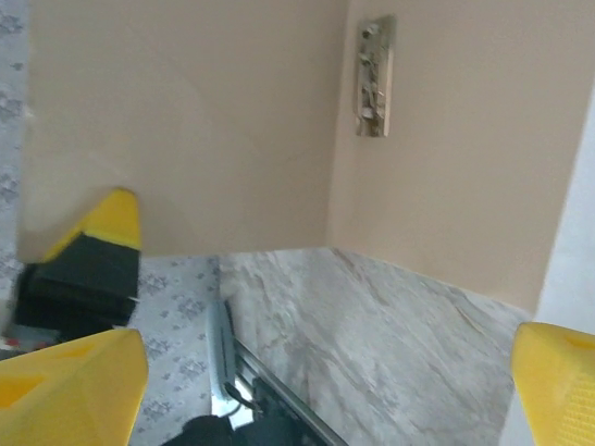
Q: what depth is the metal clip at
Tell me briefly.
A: Somewhere near 14.5 inches.
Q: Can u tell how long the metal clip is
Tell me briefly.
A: I'd guess 4.0 inches.
